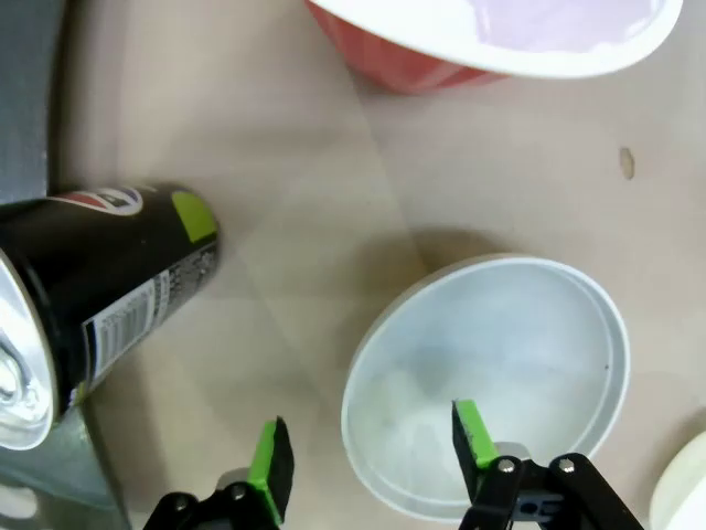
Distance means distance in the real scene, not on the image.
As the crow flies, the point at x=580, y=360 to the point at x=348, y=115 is 14.1 centimeters.
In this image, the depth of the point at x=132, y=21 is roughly 13.6 centimeters.
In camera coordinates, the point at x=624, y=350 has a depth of 12.3 centimeters.
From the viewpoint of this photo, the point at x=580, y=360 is 15.0 centimeters away.
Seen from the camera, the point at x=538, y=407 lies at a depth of 17.1 centimeters.
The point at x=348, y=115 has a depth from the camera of 15.0 centimeters.
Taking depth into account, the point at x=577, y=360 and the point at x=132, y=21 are 24.8 centimeters apart.
